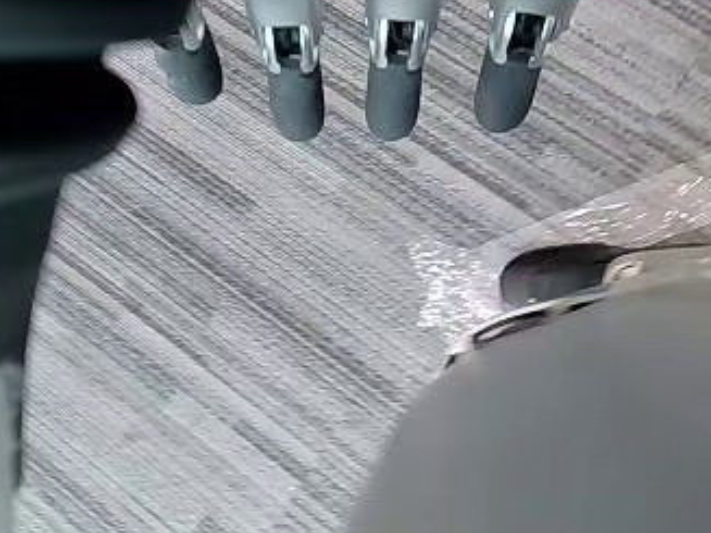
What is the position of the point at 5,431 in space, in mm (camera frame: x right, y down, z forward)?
(-38, 18, 71)

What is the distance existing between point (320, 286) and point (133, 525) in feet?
1.073

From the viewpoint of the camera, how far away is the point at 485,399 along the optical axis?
0.174 m

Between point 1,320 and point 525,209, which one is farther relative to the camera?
point 525,209

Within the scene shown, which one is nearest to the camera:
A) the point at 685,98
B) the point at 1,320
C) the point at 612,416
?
the point at 1,320

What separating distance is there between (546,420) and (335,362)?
0.482 meters

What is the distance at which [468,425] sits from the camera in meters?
0.168

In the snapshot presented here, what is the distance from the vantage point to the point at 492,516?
136 millimetres

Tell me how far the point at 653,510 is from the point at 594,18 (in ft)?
1.725

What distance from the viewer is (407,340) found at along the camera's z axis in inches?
24.26

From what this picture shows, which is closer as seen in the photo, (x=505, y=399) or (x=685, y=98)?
(x=505, y=399)

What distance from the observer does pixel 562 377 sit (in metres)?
0.171

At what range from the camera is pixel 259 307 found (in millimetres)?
651

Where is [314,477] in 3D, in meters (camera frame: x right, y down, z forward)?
(-0.041, 0.208, 0.638)

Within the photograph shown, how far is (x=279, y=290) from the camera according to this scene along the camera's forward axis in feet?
2.120

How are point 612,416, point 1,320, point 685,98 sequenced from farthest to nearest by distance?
point 685,98 > point 612,416 > point 1,320

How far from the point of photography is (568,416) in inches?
6.15

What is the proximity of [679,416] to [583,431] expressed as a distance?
0.021 metres

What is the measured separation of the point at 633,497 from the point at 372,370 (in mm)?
502

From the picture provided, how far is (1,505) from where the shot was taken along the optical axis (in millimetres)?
73

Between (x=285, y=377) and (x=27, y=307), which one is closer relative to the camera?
(x=27, y=307)

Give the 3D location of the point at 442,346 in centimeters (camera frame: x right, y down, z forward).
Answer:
(8.1, 7.5, 60.9)

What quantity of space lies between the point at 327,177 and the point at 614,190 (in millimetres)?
257
